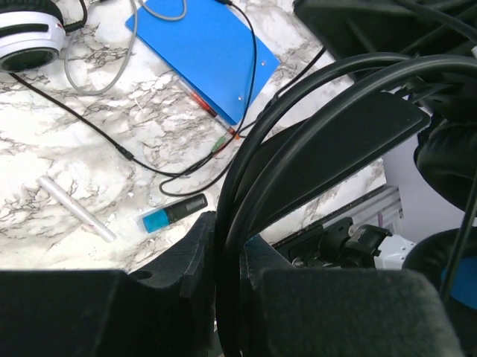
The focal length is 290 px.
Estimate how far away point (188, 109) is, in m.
0.480
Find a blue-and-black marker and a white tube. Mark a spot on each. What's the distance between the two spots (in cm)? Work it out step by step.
Blue-and-black marker: pixel (173, 214), depth ≈ 44.8 cm
White tube: pixel (77, 210), depth ≈ 38.7 cm
Difference across the image ≈ 11.6 cm
Depth difference = 44.8 - 38.7 = 6.1 cm
Distance = √(difference across the image² + depth difference²) = √(11.6² + 6.1²) = 13.1 cm
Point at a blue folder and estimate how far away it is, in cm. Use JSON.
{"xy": [201, 53], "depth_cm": 48.1}
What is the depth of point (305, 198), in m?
0.102
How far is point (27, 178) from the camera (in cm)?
36.4
